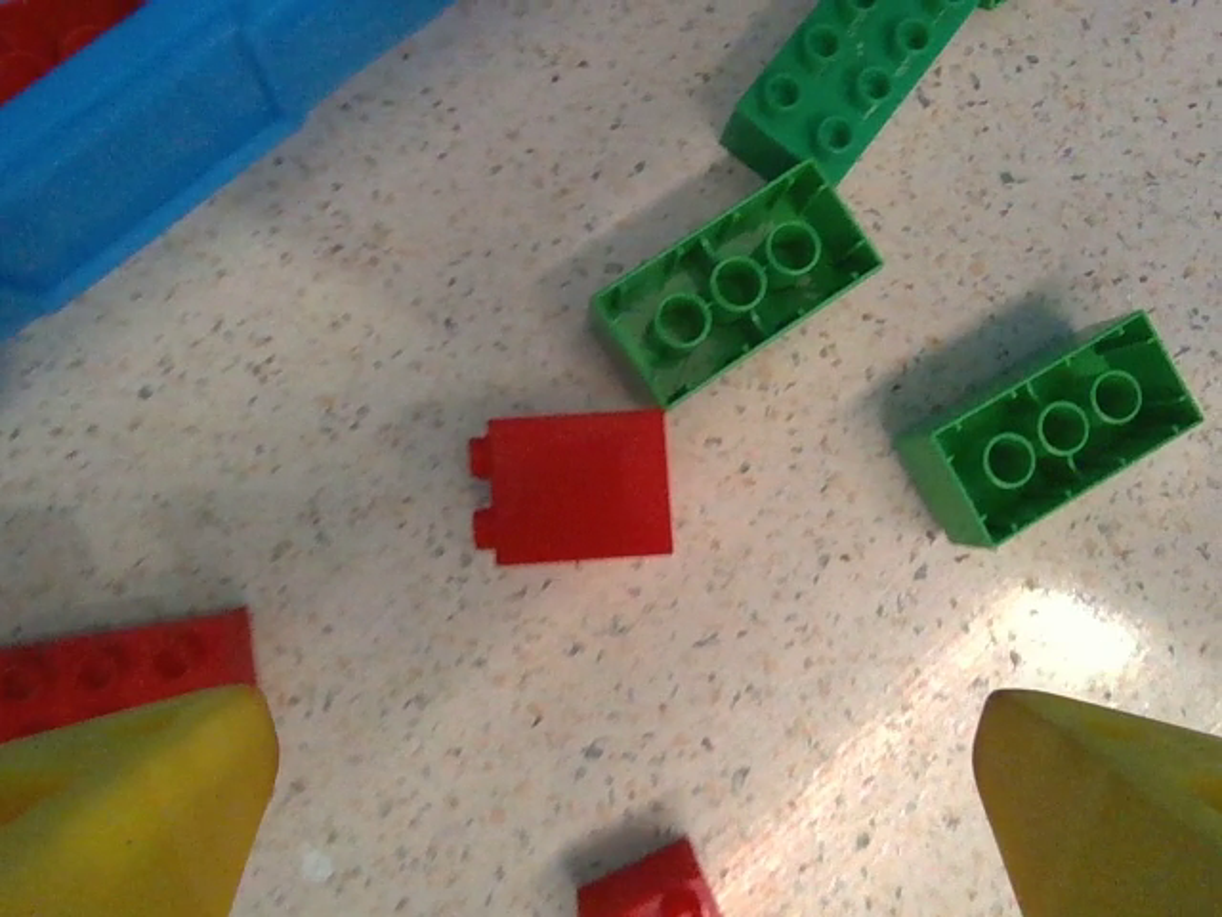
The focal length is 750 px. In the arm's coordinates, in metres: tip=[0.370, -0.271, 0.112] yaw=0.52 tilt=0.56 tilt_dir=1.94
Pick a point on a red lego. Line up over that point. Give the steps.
Red lego: at (573, 488)
Where the gripper would land: (587, 624)
Gap right in the picture: about -0.004 m
Gap up in the picture: about 0.033 m
Picture right, in the arm's axes = (cos(yaw), sin(yaw)) = (cos(0.52), sin(0.52)) = (0.868, 0.497)
Picture up, in the arm's axes = (-sin(yaw), cos(yaw)) = (-0.497, 0.868)
Move = gap right * picture right + gap up * picture up = -0.004 * (0.868, 0.497) + 0.033 * (-0.497, 0.868) = (-0.020, 0.027) m
Goal = tip + move = (0.370, -0.271) + (-0.020, 0.027) = (0.350, -0.244) m
Length of the move = sqrt((-0.020)^2 + 0.027^2) = 0.034 m
Lined up before moving (within 0.02 m)? 0.034 >= 0.02, so no
